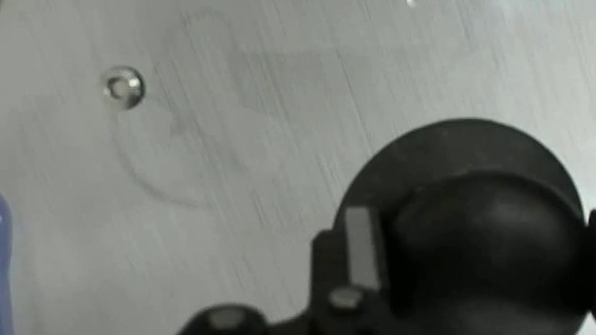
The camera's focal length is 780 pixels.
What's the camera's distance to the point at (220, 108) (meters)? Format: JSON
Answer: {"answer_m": 0.404}
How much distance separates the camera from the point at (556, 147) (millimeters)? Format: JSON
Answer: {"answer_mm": 402}
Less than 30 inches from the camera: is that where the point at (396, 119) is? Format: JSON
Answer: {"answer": true}
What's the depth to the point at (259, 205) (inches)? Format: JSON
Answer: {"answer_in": 16.2}
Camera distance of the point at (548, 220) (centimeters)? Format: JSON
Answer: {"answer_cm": 14.7}
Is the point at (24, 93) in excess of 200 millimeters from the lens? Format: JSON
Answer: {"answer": true}
